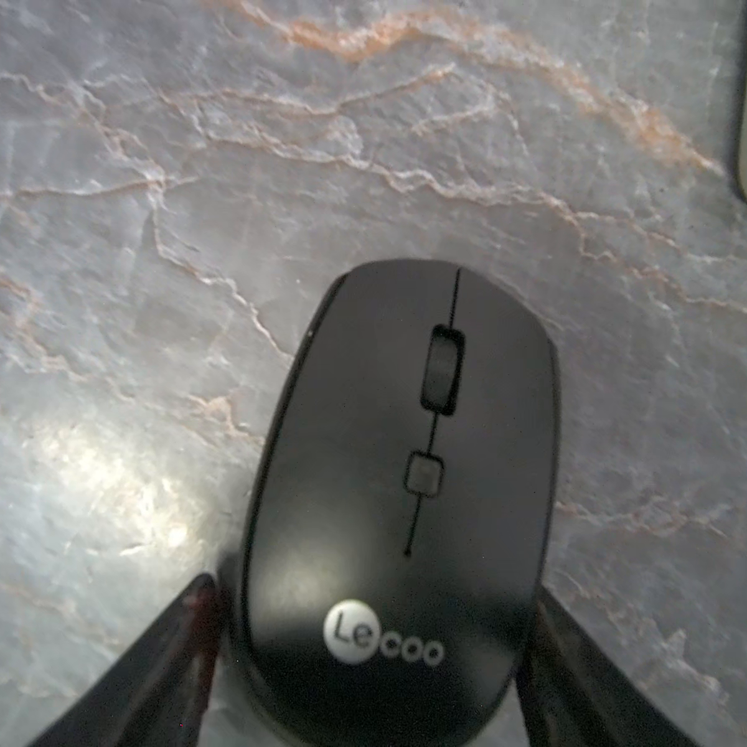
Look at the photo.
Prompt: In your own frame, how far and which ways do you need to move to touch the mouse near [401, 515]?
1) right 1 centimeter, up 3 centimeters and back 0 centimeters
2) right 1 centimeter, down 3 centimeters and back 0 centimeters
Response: 1) right 1 centimeter, up 3 centimeters and back 0 centimeters

